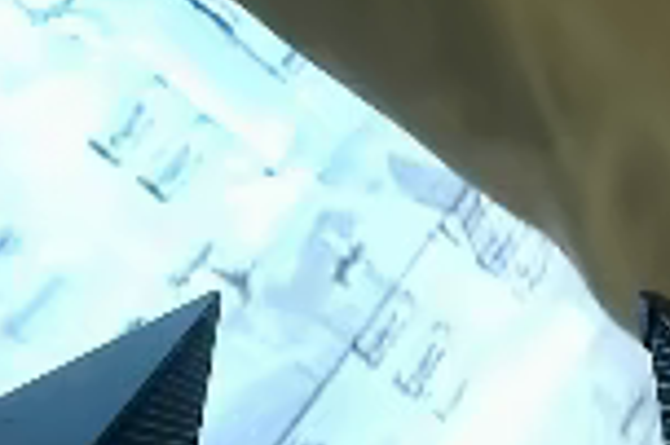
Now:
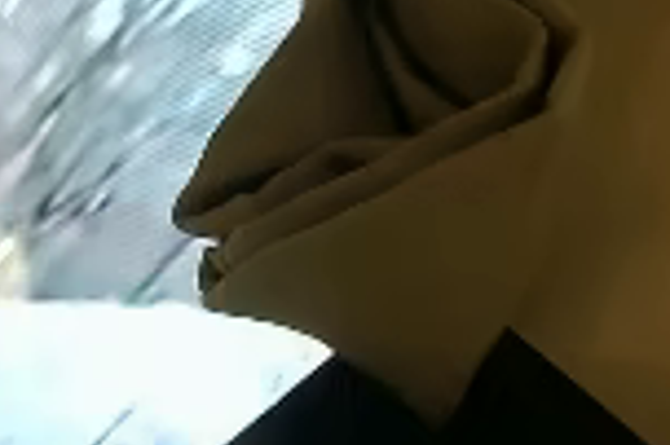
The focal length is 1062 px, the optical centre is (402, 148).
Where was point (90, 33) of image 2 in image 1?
out of view
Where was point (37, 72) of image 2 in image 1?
out of view
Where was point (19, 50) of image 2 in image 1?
out of view
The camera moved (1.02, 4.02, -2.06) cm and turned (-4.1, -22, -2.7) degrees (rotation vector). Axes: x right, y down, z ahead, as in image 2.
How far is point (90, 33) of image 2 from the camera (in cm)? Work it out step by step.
Match in image 1: out of view, so can't triangulate
Estimated depth ≈ 24.0 cm
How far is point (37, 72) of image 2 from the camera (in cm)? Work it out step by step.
Match in image 1: out of view, so can't triangulate
Estimated depth ≈ 24.2 cm
